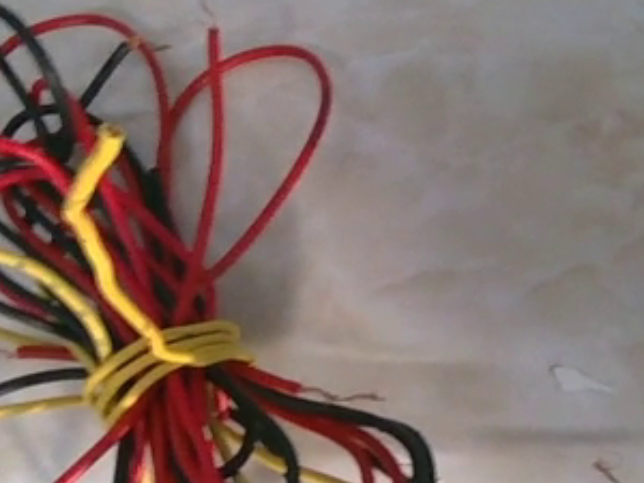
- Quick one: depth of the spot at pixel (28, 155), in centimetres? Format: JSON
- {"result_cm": 20.4}
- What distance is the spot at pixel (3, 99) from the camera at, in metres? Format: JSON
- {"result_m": 0.270}
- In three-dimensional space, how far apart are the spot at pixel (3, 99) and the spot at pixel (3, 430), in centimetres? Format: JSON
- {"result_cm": 10.0}
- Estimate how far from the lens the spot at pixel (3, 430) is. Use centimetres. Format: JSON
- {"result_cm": 25.0}
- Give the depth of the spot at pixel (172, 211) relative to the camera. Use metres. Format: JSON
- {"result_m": 0.249}
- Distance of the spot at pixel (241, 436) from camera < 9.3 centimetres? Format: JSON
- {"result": false}
